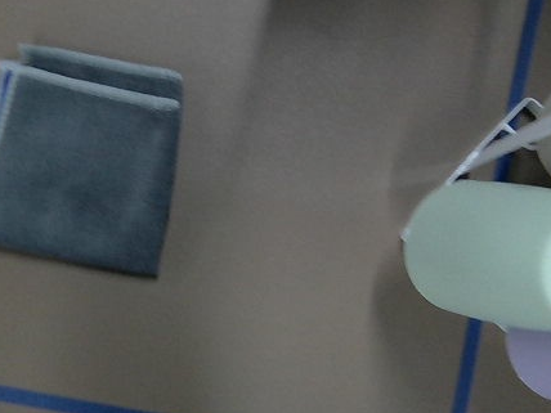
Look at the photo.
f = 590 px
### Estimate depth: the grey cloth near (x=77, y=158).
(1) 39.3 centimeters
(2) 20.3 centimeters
1

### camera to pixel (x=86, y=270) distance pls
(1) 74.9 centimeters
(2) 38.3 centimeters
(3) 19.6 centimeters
2

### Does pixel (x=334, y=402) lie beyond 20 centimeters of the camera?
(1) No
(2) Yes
2

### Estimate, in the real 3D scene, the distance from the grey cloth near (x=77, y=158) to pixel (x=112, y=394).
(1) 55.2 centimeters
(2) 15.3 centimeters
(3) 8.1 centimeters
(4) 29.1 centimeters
2

